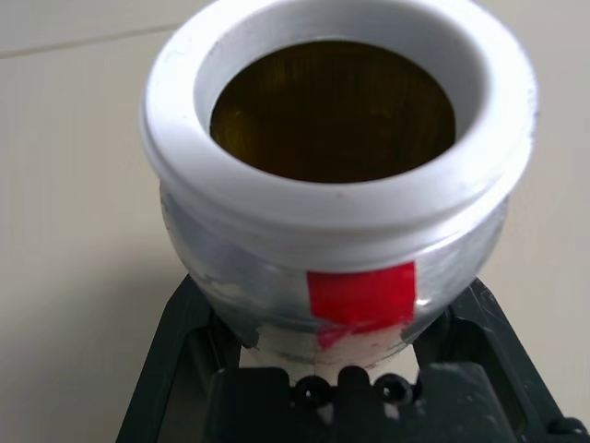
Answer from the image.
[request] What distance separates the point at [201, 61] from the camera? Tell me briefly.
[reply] 2.4 inches.
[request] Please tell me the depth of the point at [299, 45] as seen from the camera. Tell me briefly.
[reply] 2.9 inches or so.
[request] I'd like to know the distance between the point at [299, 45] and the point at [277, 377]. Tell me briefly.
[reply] Roughly 2.5 inches in a straight line.
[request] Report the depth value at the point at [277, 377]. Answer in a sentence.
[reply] The camera is 2.4 inches from the point at [277, 377].
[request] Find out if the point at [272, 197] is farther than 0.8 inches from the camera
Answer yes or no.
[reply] Yes.
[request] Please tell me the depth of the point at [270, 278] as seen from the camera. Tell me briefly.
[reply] Around 2.1 inches.
